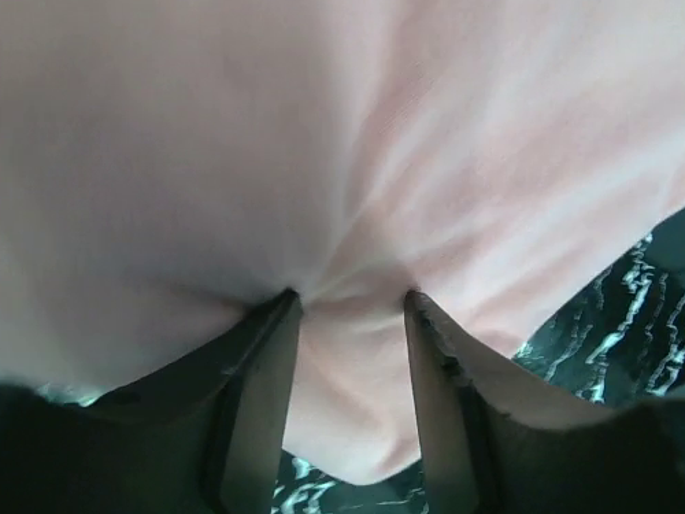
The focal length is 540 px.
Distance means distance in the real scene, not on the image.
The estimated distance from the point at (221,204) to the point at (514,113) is 0.077m.
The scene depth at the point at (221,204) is 0.118m.
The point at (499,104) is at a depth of 0.132m.
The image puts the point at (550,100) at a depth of 0.136m.
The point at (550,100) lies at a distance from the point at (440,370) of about 0.083m.
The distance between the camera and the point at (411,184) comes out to 0.137m.
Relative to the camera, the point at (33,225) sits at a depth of 0.111m.
